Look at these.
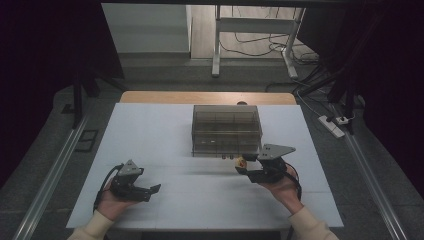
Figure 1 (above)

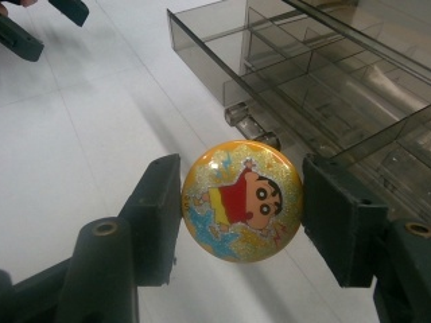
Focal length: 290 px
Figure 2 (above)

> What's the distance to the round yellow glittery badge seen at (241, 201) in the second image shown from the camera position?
The range from the camera to the round yellow glittery badge seen at (241, 201) in the second image shown is 85 millimeters.
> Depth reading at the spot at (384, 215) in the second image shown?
The camera's distance to the spot at (384, 215) in the second image shown comes out to 68 millimeters.
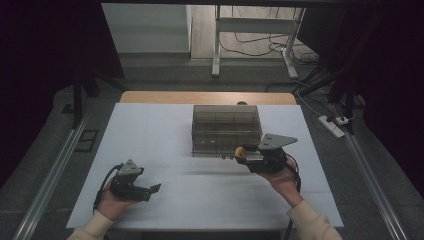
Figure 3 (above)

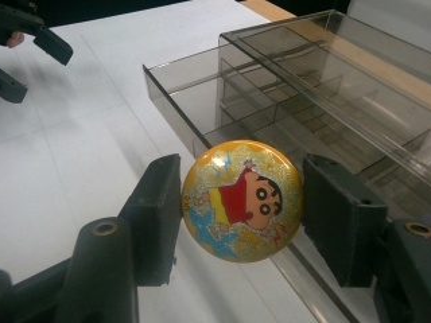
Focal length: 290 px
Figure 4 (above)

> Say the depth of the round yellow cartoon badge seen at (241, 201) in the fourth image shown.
The round yellow cartoon badge seen at (241, 201) in the fourth image shown lies at roughly 85 millimeters from the camera.
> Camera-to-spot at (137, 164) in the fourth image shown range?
From where the picture was taken, the spot at (137, 164) in the fourth image shown is about 276 millimeters away.
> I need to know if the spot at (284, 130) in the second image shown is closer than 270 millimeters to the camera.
Yes
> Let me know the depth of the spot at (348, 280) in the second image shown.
The image puts the spot at (348, 280) in the second image shown at a depth of 72 millimeters.
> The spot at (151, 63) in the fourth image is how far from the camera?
The camera's distance to the spot at (151, 63) in the fourth image comes out to 399 millimeters.
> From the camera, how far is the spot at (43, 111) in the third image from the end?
The camera's distance to the spot at (43, 111) in the third image from the end comes out to 275 millimeters.
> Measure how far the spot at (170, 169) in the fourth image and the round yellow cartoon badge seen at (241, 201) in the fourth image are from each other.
Taking depth into account, the spot at (170, 169) in the fourth image and the round yellow cartoon badge seen at (241, 201) in the fourth image are 24 millimeters apart.
